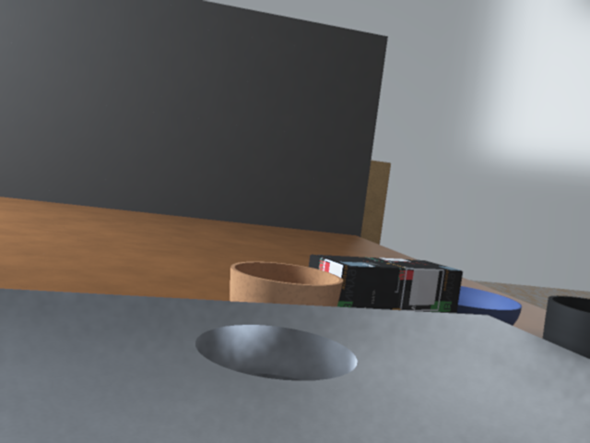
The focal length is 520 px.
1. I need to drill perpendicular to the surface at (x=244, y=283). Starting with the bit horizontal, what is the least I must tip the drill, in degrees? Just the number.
5
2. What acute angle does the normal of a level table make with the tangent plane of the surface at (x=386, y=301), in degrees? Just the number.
0
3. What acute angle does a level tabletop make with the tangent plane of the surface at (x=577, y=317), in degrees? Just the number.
90
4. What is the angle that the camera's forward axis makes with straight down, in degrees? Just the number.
86
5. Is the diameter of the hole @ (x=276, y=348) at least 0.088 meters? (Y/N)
N
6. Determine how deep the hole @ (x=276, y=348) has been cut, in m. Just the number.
0.017
